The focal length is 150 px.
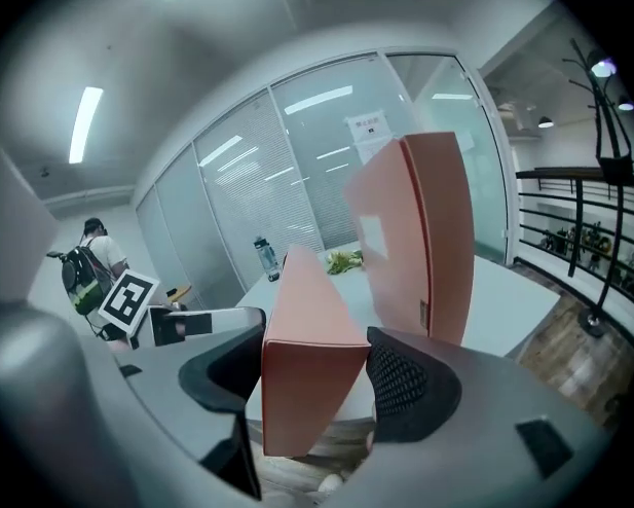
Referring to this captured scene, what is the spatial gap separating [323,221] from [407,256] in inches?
50.20

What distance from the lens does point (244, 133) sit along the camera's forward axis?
48.13 inches

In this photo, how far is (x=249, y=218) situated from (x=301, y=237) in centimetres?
59.0

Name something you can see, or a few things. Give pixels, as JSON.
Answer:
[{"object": "backpack", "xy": [88, 262]}]

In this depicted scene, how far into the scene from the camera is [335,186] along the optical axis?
127.0 cm

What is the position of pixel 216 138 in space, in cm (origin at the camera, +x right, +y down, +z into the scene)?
(-109.7, -126.9, 127.2)

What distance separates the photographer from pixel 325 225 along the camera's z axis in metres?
1.394

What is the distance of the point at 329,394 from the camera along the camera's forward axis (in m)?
0.082

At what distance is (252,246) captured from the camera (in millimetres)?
1594

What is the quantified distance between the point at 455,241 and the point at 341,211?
1281 mm

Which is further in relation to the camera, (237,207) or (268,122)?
(237,207)

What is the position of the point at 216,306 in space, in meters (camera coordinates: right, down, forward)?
(-1.543, 0.821, 2.068)

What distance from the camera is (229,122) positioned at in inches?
47.24

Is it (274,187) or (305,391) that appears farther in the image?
(274,187)

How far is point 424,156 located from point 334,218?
129.5 centimetres

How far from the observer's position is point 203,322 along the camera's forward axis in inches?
4.74

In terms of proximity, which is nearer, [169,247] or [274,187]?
[274,187]

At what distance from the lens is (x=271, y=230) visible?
1.494 metres
